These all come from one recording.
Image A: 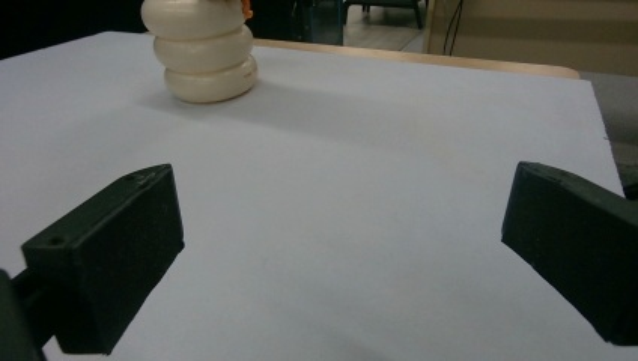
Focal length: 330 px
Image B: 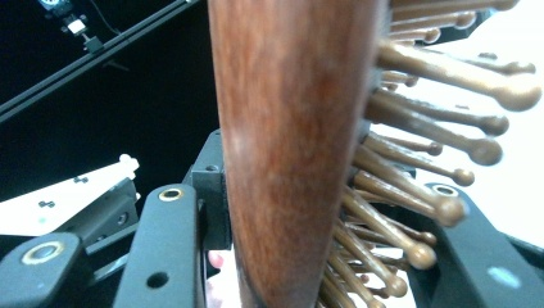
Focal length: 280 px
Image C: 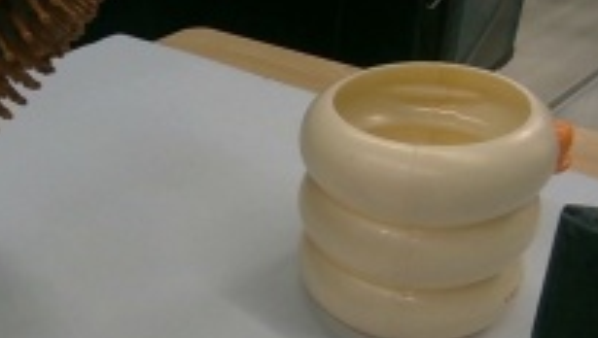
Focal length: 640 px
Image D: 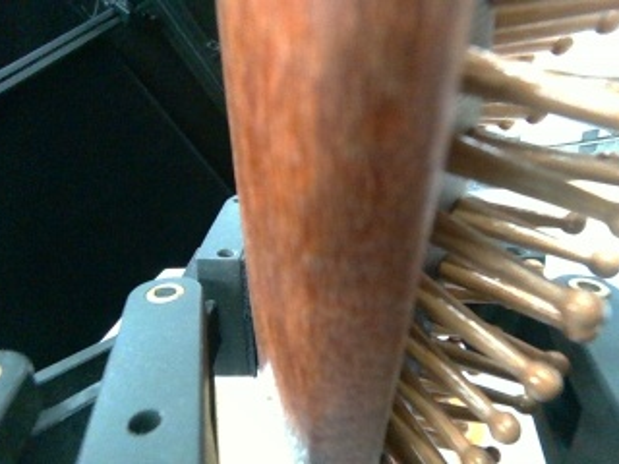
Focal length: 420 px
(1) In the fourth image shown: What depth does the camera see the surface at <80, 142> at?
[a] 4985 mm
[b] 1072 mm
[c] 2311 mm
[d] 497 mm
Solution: [b] 1072 mm
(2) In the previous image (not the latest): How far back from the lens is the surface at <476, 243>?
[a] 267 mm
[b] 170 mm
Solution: [a] 267 mm
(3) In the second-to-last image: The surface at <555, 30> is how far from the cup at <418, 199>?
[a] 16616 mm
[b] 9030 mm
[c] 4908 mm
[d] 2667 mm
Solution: [d] 2667 mm
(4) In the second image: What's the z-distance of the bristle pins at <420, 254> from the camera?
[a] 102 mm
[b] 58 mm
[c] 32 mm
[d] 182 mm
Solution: [b] 58 mm
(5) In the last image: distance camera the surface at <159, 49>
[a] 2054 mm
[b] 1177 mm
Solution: [b] 1177 mm
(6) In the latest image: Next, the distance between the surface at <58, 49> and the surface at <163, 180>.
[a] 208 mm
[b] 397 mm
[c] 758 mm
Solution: [b] 397 mm
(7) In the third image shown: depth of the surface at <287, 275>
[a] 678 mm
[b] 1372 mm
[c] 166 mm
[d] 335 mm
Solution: [d] 335 mm
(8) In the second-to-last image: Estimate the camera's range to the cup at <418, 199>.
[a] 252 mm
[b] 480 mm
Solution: [a] 252 mm
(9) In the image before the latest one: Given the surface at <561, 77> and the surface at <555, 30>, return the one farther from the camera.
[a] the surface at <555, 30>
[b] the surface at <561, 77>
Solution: [a] the surface at <555, 30>
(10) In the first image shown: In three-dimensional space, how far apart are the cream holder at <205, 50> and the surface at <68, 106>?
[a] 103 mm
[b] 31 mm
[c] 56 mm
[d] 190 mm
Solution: [d] 190 mm
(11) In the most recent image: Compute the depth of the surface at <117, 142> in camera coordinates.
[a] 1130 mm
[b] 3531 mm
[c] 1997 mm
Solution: [a] 1130 mm
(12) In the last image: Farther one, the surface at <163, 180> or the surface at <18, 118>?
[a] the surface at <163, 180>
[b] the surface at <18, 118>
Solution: [a] the surface at <163, 180>
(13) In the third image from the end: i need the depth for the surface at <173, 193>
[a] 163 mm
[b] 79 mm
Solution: [b] 79 mm
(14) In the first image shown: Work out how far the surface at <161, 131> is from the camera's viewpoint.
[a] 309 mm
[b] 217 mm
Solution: [a] 309 mm
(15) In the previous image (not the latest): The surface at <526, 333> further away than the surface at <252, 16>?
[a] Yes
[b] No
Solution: [b] No
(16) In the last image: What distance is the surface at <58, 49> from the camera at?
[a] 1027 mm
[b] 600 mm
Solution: [a] 1027 mm
